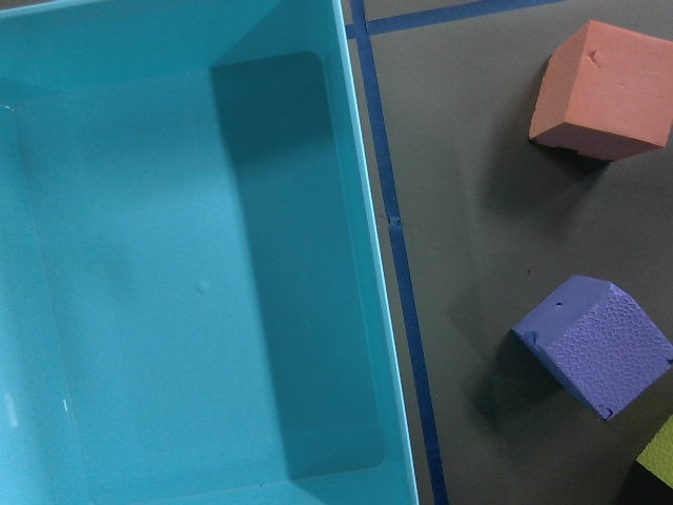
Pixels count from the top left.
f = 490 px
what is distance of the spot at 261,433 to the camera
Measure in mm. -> 357 mm.
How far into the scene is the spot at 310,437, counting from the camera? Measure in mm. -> 357 mm.
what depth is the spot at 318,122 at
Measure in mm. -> 342 mm.
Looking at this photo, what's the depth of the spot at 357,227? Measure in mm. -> 317 mm.
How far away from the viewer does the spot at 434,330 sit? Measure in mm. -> 353 mm.
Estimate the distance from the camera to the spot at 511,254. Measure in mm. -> 349 mm.
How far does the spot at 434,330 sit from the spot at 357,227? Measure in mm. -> 99 mm.
